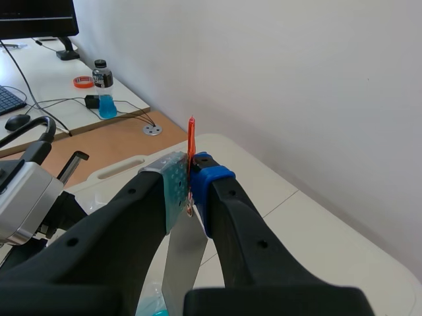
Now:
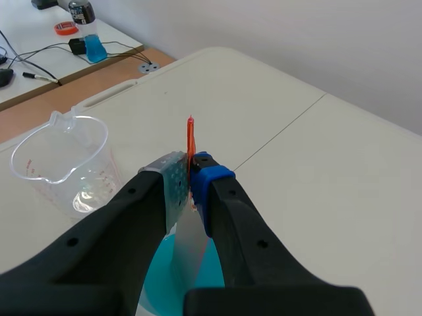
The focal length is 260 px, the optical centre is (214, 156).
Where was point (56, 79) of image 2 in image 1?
[67, 130]
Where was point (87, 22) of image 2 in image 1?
[105, 86]
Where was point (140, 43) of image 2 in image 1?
[147, 105]
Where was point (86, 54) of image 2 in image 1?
[98, 110]
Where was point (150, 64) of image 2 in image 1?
[154, 126]
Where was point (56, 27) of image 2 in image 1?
[75, 80]
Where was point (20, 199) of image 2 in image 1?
hidden
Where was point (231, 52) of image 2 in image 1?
[225, 141]
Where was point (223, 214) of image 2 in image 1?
on the gripper
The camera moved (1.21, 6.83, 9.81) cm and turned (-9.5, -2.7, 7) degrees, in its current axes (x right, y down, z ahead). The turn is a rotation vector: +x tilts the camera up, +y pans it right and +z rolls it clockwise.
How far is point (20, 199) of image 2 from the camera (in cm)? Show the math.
Same point in image 1: hidden, so can't triangulate
Depth: about 31.9 cm
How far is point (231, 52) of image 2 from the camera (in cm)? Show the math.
Same point in image 1: (225, 141)
Lens distortion: small
Without the rotation = (225, 141) rotated by (9.5, 2.7, -7) degrees = (233, 95)
Parallax in y = 95 - 52 = 43 px
Pixels from centre = 95 - 156 = -61 px
Depth = (focal length * move down - pixels from centre * move ahead) / parallax = (260 * 6.83 - (-61) * 9.81) / 43 = (1775.8 - (-598.41)) / 43 = 2374.21 / 43 = 55.2 cm
